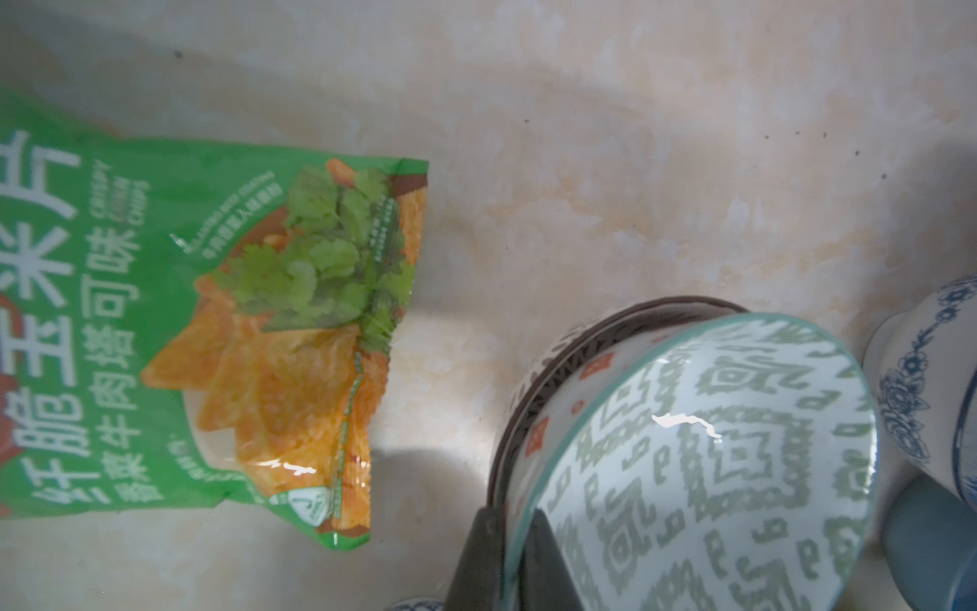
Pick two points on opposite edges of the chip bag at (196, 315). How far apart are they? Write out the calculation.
Real size ≈ 9.9 cm
Opposite edges: (178, 506), (213, 143)
Apparent size = √((213 − 178)² + (506 − 143)²) = 365 px
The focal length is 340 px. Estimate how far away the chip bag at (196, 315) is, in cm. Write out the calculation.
Depth = focal length × real size / apparent size = 340 × 9.9 / 365 = 9.2 cm
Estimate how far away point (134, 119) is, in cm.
10.6
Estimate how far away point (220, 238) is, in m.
0.09
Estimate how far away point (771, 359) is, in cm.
11.1
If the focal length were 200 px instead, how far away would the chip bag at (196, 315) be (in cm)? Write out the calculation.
Depth = focal length × real size / apparent size = 200 × 9.9 / 365 = 5.4 cm
